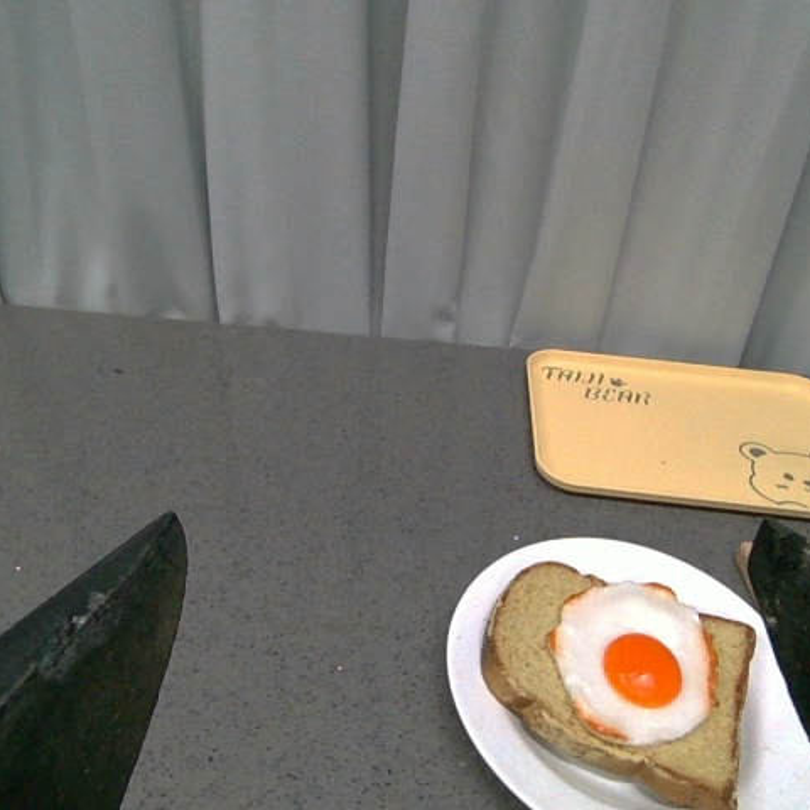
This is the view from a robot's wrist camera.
end effector aim correction toward the plate at [672, 562]: Right: 178 mm, down: 254 mm.
remaining stroke from the gripper tips to the plate at [672, 562]: 272 mm.
